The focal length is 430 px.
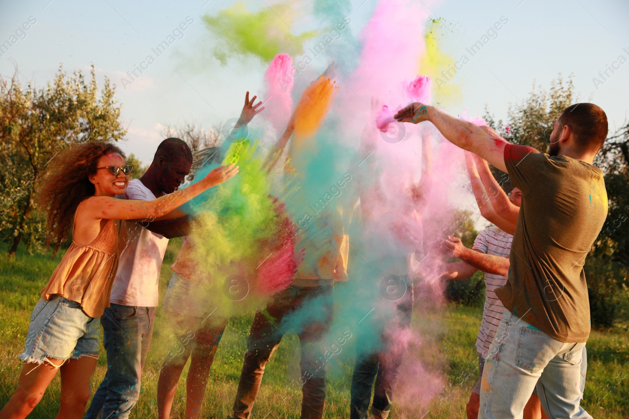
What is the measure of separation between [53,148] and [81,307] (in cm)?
938

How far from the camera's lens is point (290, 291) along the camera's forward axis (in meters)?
2.87

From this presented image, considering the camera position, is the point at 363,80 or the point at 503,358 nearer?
the point at 503,358

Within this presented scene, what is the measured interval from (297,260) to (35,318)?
1.50m

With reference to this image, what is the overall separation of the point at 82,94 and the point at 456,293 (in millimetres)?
10600

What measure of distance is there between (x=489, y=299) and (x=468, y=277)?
0.88 feet

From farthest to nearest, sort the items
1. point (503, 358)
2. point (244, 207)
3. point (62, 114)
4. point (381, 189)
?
point (62, 114)
point (381, 189)
point (244, 207)
point (503, 358)

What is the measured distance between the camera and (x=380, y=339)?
3189mm

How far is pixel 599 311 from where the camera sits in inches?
444

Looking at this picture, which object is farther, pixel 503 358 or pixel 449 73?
pixel 449 73

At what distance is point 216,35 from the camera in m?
2.81

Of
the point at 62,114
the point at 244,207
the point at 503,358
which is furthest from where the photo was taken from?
the point at 62,114

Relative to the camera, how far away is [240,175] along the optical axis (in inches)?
103

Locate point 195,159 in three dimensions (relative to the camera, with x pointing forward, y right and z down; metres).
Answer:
(2.83, -0.78, -0.33)

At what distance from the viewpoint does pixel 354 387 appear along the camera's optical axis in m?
3.17

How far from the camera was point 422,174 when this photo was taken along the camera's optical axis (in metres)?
3.16

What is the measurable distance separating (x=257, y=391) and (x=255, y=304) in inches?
23.2

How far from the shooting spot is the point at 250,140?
2.68m

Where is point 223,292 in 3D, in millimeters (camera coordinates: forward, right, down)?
(2785, -587, 537)

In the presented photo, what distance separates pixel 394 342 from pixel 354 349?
30cm

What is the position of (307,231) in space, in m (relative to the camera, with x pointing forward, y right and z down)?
(2.87, -0.05, 0.14)

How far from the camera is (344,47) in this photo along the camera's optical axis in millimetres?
2891

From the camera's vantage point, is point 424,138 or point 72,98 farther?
point 72,98
